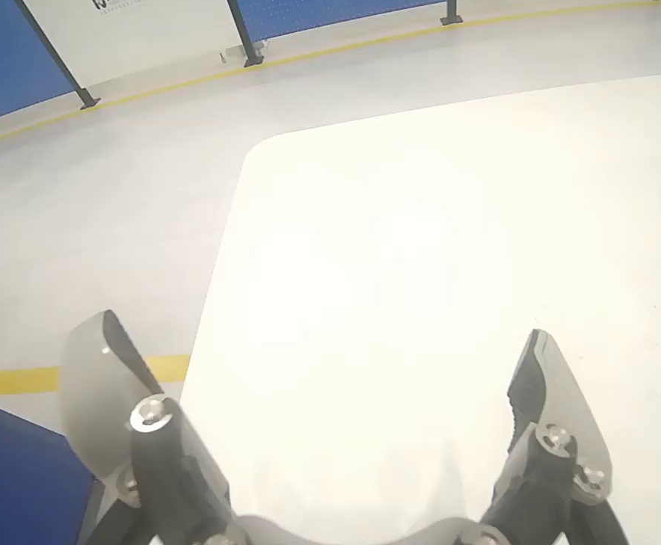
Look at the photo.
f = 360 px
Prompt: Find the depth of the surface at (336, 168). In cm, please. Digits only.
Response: 48

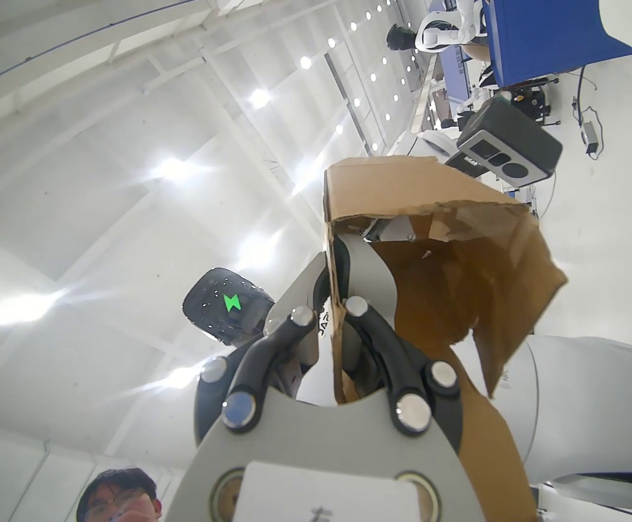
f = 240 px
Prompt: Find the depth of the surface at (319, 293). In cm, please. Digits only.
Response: 10

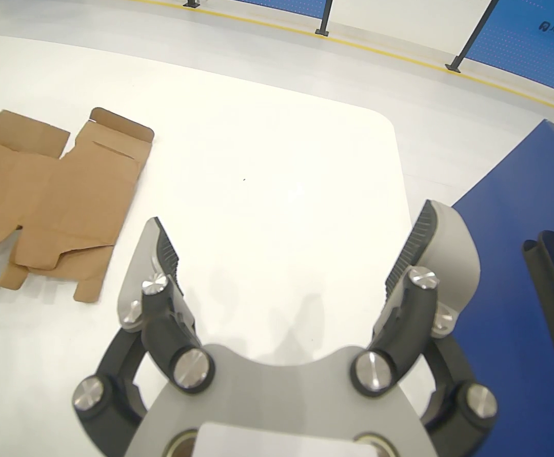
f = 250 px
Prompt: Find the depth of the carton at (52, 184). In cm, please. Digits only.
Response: 25

